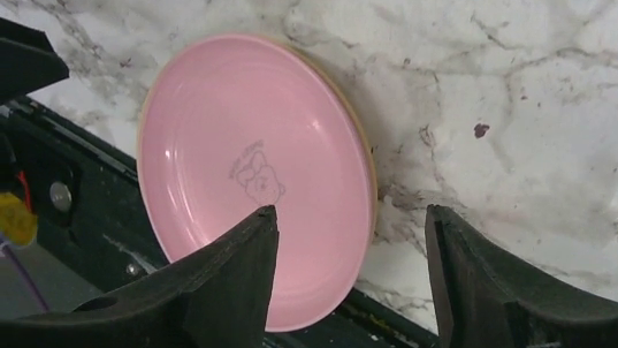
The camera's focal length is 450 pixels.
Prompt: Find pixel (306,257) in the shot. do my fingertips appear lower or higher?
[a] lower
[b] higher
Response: b

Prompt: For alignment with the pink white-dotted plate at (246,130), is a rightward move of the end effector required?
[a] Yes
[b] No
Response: b

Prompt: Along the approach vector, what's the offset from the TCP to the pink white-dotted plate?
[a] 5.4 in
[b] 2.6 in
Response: a

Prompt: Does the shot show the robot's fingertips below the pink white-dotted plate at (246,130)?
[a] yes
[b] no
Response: a

